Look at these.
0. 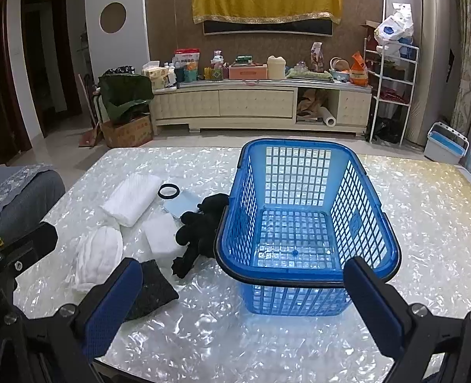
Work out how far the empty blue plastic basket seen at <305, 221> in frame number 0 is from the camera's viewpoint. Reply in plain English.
The empty blue plastic basket seen at <305, 221> in frame number 0 lies at roughly 0.402 metres from the camera.

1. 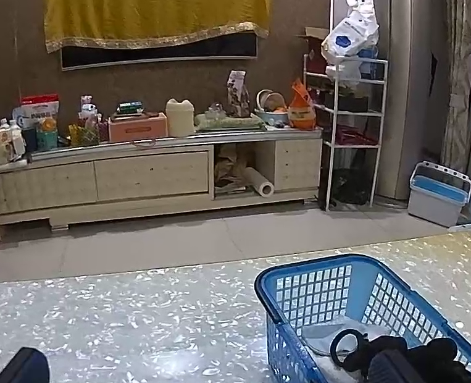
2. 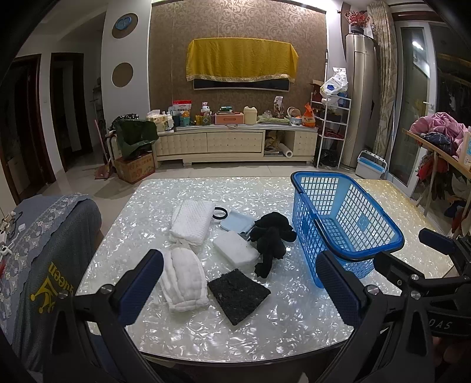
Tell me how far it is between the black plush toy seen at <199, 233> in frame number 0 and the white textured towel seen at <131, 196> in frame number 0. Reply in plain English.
The distance separating the black plush toy seen at <199, 233> in frame number 0 and the white textured towel seen at <131, 196> in frame number 0 is roughly 0.183 metres.

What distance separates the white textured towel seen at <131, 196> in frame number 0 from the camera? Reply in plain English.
The range from the camera to the white textured towel seen at <131, 196> in frame number 0 is 0.431 metres.

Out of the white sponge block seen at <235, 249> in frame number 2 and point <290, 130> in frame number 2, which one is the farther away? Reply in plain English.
Of the white sponge block seen at <235, 249> in frame number 2 and point <290, 130> in frame number 2, the one sitting further away is point <290, 130> in frame number 2.

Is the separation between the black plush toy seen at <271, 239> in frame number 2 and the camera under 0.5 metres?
yes

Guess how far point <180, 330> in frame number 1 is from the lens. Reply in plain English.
The distance from the camera to point <180, 330> in frame number 1 comes out to 0.515 metres.

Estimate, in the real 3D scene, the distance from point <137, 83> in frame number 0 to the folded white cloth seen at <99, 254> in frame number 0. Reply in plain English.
A string stretched from point <137, 83> in frame number 0 to the folded white cloth seen at <99, 254> in frame number 0 would measure 1.402 metres.

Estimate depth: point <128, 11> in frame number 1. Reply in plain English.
Along the camera's viewing axis, point <128, 11> in frame number 1 is 1.661 metres out.

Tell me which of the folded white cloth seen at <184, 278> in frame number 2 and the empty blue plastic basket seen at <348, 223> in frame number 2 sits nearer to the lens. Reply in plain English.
The nearer to the camera, of the folded white cloth seen at <184, 278> in frame number 2 and the empty blue plastic basket seen at <348, 223> in frame number 2, is the folded white cloth.

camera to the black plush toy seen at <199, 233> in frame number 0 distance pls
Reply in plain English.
The black plush toy seen at <199, 233> in frame number 0 has a depth from the camera of 0.337 metres.

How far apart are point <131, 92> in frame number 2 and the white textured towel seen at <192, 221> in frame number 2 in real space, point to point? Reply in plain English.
The distance from point <131, 92> in frame number 2 to the white textured towel seen at <192, 221> in frame number 2 is 2.002 metres.

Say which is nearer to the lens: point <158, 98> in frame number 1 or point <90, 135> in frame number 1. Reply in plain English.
Between point <158, 98> in frame number 1 and point <90, 135> in frame number 1, the lens is nearest to point <90, 135> in frame number 1.

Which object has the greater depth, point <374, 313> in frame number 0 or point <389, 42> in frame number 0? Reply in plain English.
From the camera's viewpoint, the farther of point <374, 313> in frame number 0 and point <389, 42> in frame number 0 is point <389, 42> in frame number 0.

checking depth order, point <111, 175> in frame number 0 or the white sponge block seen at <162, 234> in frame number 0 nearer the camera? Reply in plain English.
From the camera's viewpoint, the closer of point <111, 175> in frame number 0 and the white sponge block seen at <162, 234> in frame number 0 is the white sponge block seen at <162, 234> in frame number 0.

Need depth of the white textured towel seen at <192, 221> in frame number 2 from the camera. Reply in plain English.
The depth of the white textured towel seen at <192, 221> in frame number 2 is 0.397 metres.

